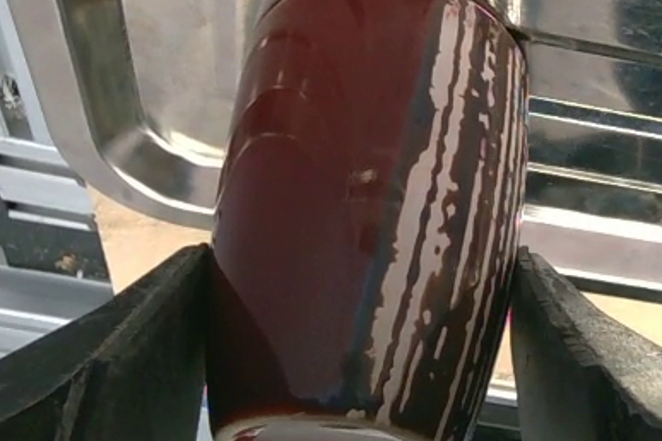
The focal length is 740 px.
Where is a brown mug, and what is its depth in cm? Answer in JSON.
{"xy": [372, 182], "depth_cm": 11.9}
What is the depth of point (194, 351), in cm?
12.2
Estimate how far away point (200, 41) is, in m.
0.17
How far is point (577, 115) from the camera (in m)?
0.18
